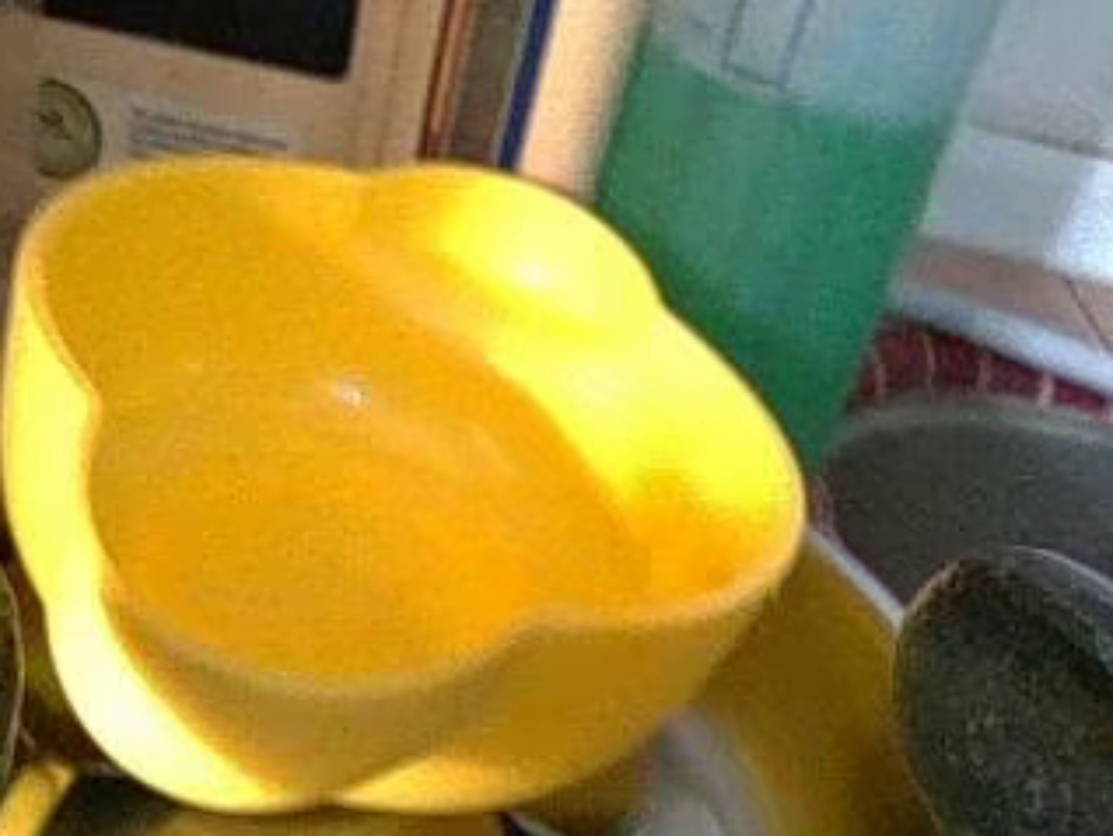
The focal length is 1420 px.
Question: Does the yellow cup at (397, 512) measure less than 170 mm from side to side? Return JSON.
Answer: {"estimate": true}

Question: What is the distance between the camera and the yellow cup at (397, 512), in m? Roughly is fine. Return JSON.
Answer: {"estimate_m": 0.21}

